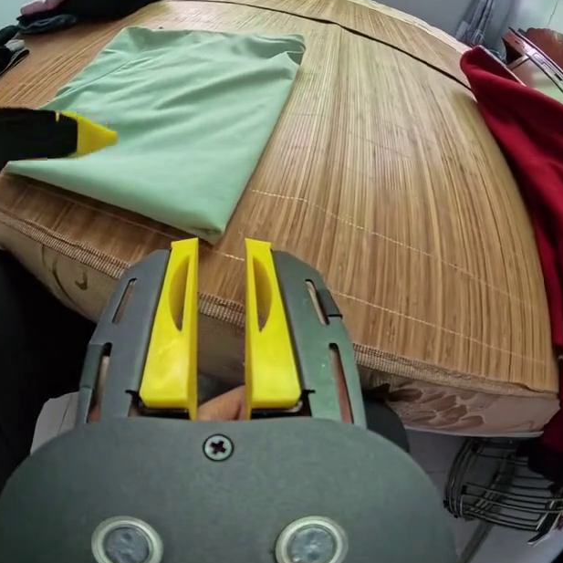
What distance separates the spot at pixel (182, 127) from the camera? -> The depth is 25.7 cm.
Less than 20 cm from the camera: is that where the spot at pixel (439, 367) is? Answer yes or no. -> no
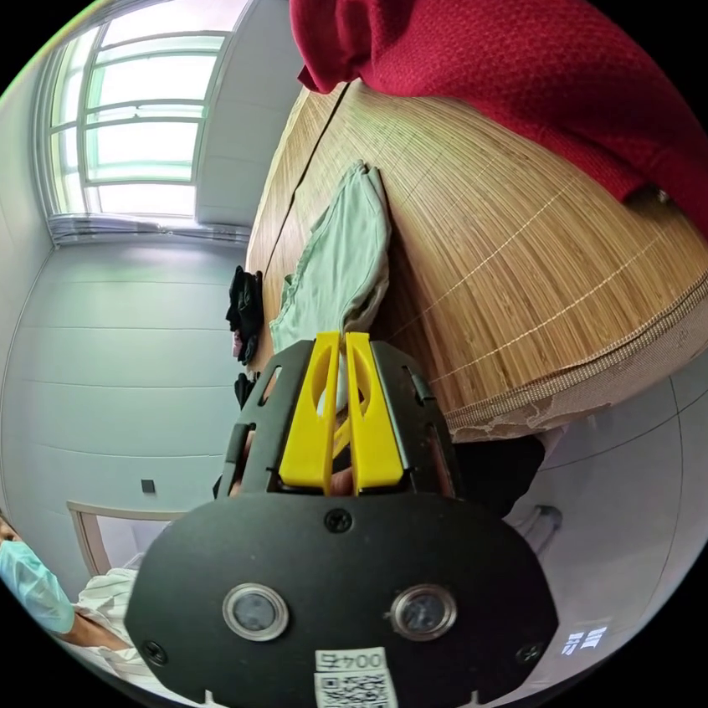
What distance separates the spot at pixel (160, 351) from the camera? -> The depth is 185.8 cm.
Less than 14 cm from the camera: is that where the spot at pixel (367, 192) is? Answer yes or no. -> no
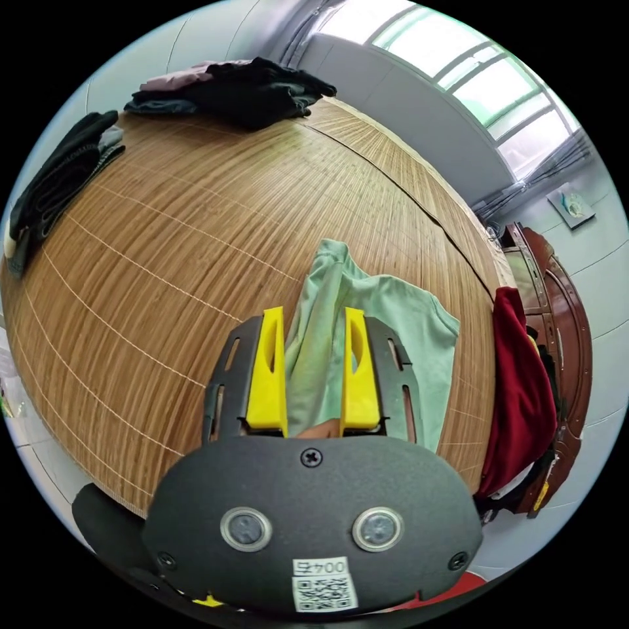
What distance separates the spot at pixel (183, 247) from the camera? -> The depth is 17.7 cm.
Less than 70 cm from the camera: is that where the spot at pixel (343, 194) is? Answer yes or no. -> yes
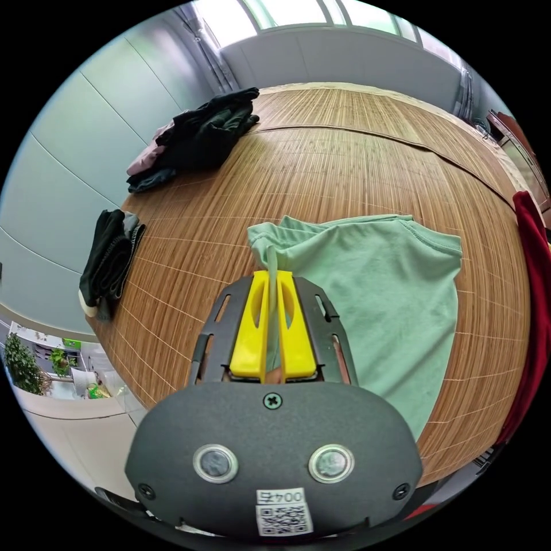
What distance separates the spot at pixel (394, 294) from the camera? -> The depth is 18.6 cm.
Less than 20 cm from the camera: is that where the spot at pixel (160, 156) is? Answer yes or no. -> no
